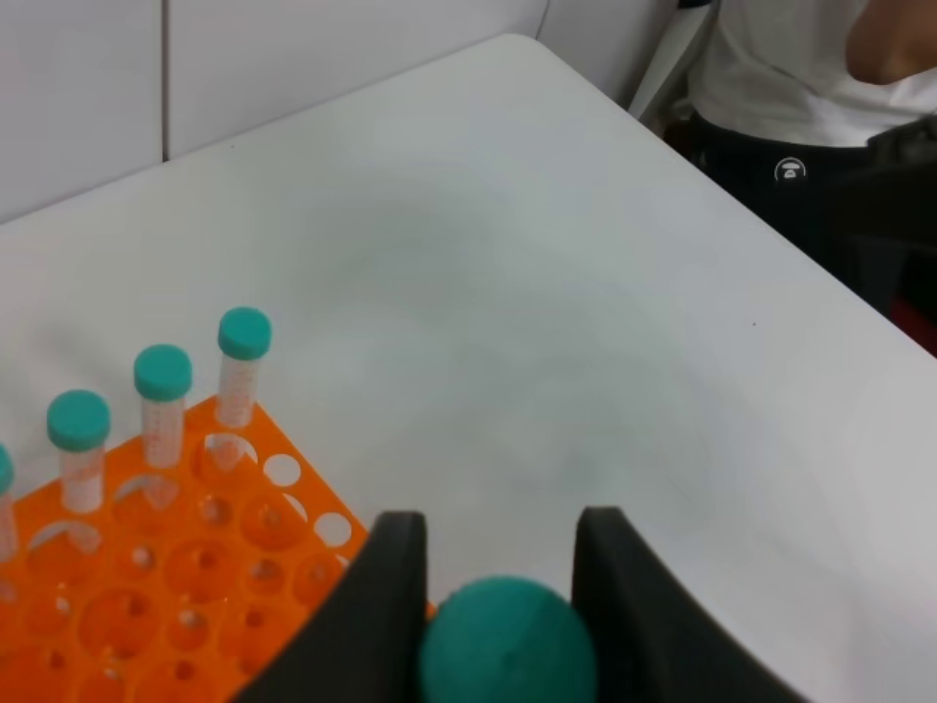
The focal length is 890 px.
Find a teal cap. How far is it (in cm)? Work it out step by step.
Location: (508, 658)
Edges: (423, 640), (590, 640)
Apparent size = 590 - 423 = 167 px
Physical size ~ 1.8 cm
Distance = focal length * physical size / apparent size = 890 * 1.8 / 167 = 9.6 cm
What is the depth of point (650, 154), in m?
0.616
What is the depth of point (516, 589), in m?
0.098
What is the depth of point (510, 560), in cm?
39.3
